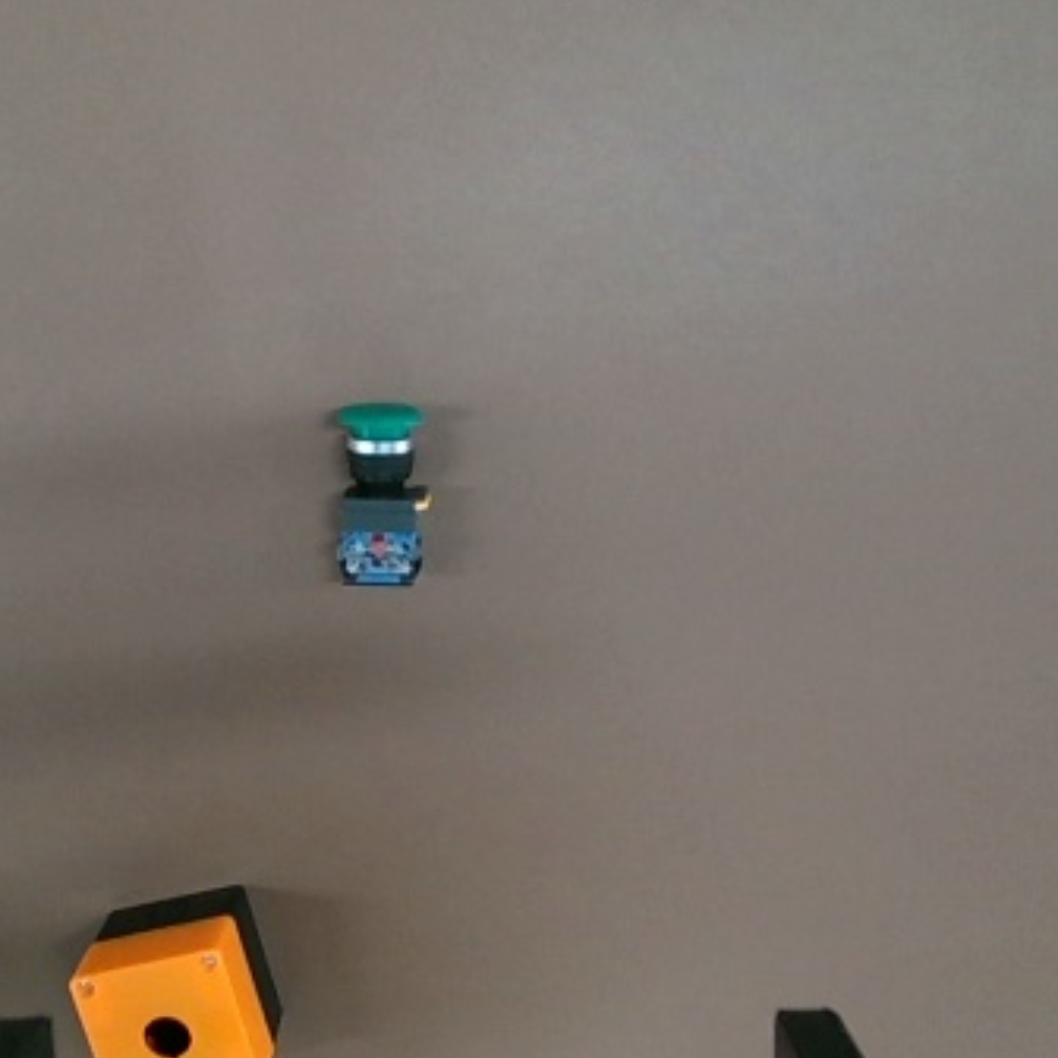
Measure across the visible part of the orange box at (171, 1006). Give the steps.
Physical span: about 9.0 cm
Opposite edges: (82, 1027), (272, 984)
Span in the image = sqrt((272 - 82)^2 + (1027 - 984)^2) = 195 px
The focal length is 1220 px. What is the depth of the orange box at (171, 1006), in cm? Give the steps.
Depth = focal length * physical span / span in the image = 1220 * 9.0 / 195 = 56.3 cm
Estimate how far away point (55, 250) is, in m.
0.53
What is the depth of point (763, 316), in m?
0.54
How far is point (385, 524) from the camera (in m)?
0.54
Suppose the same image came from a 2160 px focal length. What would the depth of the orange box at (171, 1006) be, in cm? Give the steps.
Depth = focal length * physical span / span in the image = 2160 * 9.0 / 195 = 99.7 cm
